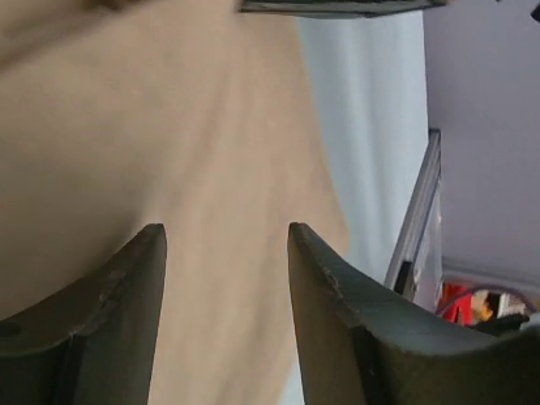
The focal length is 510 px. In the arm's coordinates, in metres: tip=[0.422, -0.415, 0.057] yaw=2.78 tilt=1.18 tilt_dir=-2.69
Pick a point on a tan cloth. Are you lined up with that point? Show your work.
Tan cloth: pixel (41, 80)
Where the gripper would land if lowered vertically: (137, 224)
Gap right in the picture ≈ -0.037 m
Gap up in the picture ≈ 0.045 m
Picture right, in the arm's axes = (cos(yaw), sin(yaw)) = (cos(2.78), sin(2.78)) = (-0.935, 0.354)
Picture up, in the arm's axes = (-sin(yaw), cos(yaw)) = (-0.354, -0.935)
Move = gap right · picture right + gap up · picture up = -0.037 · (-0.935, 0.354) + 0.045 · (-0.354, -0.935) = (0.019, -0.055) m
New position = tip + move = (0.422, -0.415) + (0.019, -0.055) = (0.441, -0.470) m
Length of the move = √(0.019² + (-0.055)²) = 0.058 m
Lined up (within 0.02 m)? 0.058 ≥ 0.02, so no
